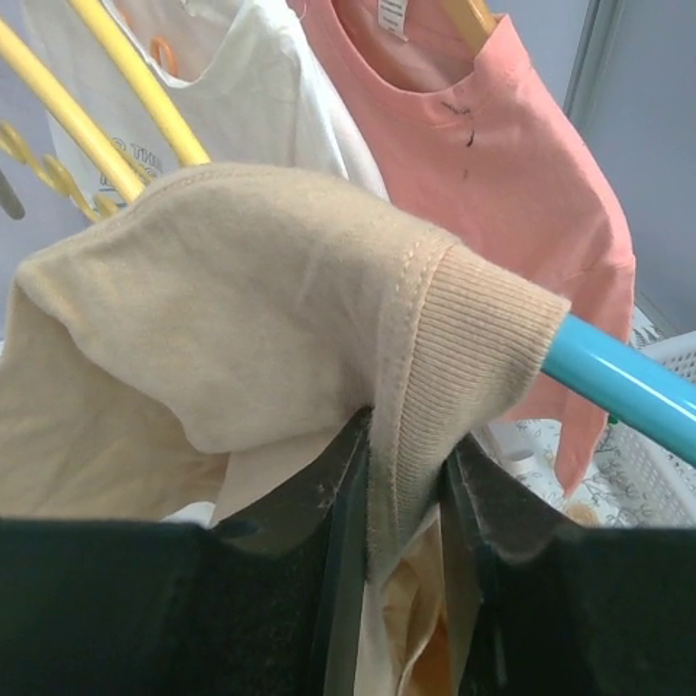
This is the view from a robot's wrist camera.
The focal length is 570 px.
Prompt: How far does the arm still need to advance before the fingertips are even with the white basket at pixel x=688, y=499? Use a full sentence.
Response: The white basket lies ahead of the gripper tips, along the gripper axis, by 4.9 inches.

Prompt: The white basket — left of the gripper or not? (Y/N)
Response: N

Prompt: gripper has to go left to reach the t-shirt at pixel x=480, y=155? (Y/N)
Response: N

Prompt: quick check: the small white label at pixel x=387, y=22 left or right of the tool tip
Use a full sentence.
Response: In this image, the small white label at pixel x=387, y=22 sits on the gripper's left.

